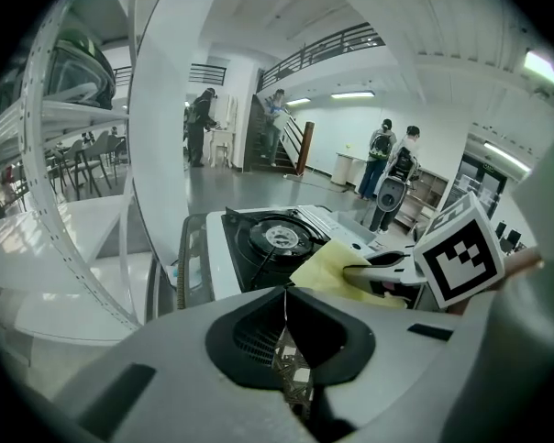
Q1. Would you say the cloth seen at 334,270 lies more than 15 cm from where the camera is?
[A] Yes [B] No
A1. A

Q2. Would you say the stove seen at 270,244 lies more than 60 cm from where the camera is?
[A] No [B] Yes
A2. A

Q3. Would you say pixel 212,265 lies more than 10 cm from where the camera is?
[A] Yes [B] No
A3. A

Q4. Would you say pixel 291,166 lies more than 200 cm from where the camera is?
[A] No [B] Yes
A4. B

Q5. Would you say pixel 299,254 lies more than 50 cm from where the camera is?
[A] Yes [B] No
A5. B

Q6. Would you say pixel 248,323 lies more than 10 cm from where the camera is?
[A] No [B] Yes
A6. A

